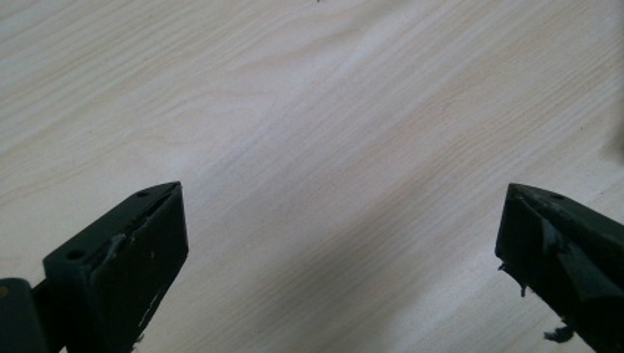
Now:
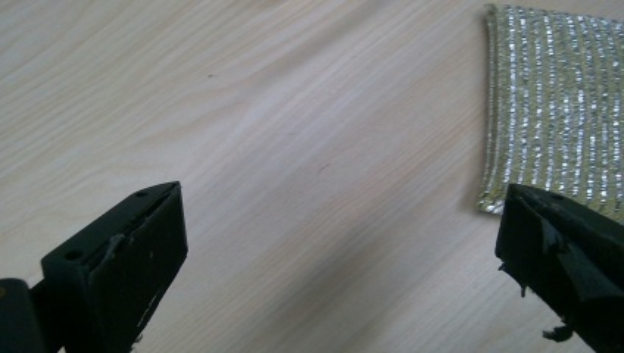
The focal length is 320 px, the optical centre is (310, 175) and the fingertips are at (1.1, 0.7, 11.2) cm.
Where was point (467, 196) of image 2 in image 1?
[613, 140]
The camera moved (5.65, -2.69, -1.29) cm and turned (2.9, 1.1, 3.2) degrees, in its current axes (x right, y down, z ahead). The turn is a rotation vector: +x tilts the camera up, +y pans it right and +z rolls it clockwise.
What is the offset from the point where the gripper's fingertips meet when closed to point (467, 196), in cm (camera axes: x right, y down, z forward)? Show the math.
Same point in image 1: (613, 140)
Lens distortion: small
With the camera's turn undone = (613, 140) rotated by (-2.9, -1.1, -3.2) degrees = (598, 141)
Disparity in x = 598 - 467 = 131 px
Pixels from centre = 598 - 310 = 288 px
Depth = (focal length * move right - pixels from centre * move ahead) / disparity = (320 * 5.65 - 288 * (-1.29)) / 131 = (1808 - (-371.52)) / 131 = 2179.52 / 131 = 16.6 cm
Right of the camera = (x - centre x) * depth / focal length = (467 - 310) * 16.6 / 320 = 8.1 cm
Down from the camera = (y - centre y) * depth / focal length = (196 - 175) * 16.6 / 320 = 1.1 cm
Offset = (right, down, depth) - fingertips = (8.1, 1.1, 16.6) - (1.1, 0.7, 11.2) = (7.0, 0.4, 5.4) cm
Between the fingers? no
